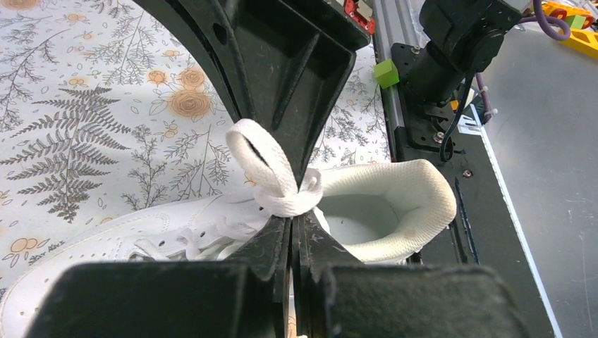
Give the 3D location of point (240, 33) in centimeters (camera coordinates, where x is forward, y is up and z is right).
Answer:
(12.7, 5.8, -2.5)

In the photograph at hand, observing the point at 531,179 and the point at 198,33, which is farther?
the point at 531,179

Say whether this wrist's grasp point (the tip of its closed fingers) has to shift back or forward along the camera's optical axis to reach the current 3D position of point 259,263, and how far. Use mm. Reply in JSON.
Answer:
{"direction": "back", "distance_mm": 74}

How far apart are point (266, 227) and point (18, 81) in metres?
0.368

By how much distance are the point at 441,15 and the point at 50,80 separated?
0.421 meters

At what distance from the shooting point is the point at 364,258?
18.7 centimetres

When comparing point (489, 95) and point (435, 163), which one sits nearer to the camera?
point (435, 163)

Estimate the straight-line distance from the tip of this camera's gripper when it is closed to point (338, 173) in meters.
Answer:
0.070

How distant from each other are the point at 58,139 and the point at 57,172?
3.8cm

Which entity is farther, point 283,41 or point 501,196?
point 501,196

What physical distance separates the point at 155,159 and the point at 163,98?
0.267 ft

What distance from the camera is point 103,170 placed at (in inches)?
10.98

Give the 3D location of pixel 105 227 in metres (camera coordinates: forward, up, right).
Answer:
(0.199, -0.037, -0.129)

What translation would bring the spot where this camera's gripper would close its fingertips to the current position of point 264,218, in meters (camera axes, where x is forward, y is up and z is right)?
(0.033, -0.009, -0.019)

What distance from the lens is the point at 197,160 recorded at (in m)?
0.304

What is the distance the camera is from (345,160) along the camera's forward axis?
340mm

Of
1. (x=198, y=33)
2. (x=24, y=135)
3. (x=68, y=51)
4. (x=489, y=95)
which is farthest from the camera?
(x=489, y=95)

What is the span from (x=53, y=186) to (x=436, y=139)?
0.400m

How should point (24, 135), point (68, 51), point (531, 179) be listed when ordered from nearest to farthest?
point (24, 135), point (68, 51), point (531, 179)

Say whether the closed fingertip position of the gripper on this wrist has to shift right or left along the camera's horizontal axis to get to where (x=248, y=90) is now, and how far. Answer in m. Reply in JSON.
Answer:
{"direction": "left", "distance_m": 0.020}

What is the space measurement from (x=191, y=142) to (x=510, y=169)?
38.5 centimetres

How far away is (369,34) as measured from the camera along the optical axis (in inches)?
5.58

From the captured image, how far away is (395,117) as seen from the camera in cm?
38.8

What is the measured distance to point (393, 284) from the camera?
31 millimetres

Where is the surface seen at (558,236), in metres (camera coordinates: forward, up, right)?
(0.337, -0.072, 0.290)

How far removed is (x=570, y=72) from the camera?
21.17 inches

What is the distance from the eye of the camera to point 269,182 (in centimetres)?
11.6
